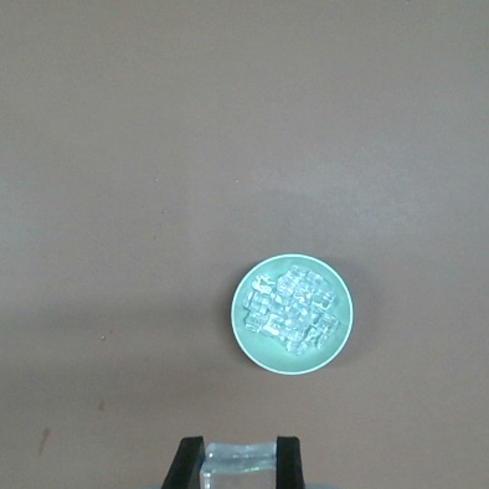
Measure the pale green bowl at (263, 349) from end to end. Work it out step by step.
True span: about 13.6 cm
Edges: (231, 314), (353, 314)
Span in pixels = 353 - 231 = 122 px
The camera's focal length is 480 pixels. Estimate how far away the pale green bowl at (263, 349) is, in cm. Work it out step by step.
Depth = focal length * true span / span in pixels = 480 * 13.6 / 122 = 53.5 cm
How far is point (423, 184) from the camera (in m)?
0.57
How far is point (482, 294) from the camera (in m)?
0.58
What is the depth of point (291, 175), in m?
0.57
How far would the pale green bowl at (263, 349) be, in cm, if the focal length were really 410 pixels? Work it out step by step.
Depth = focal length * true span / span in pixels = 410 * 13.6 / 122 = 45.7 cm
